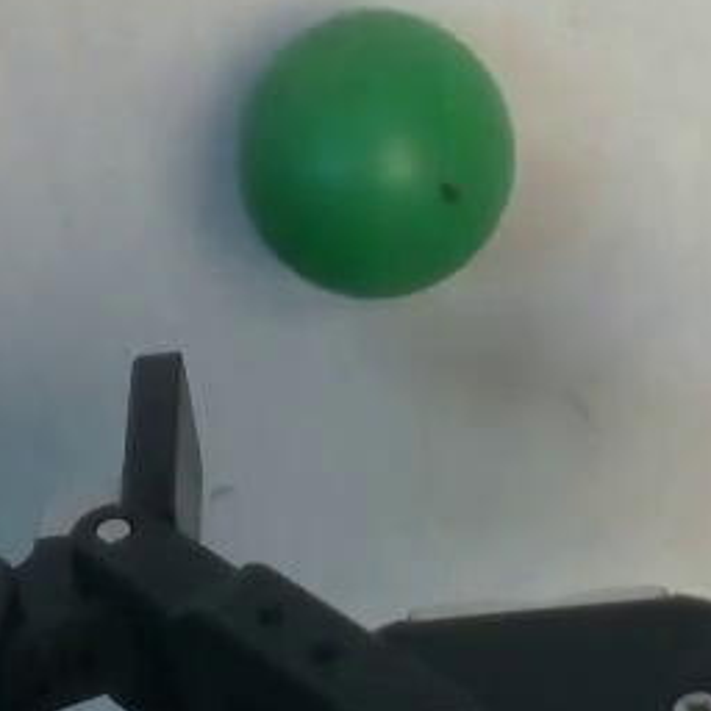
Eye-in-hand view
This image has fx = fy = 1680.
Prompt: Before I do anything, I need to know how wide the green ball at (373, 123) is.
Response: 0.043 m wide.

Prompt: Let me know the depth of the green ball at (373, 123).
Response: 0.254 m from the camera.

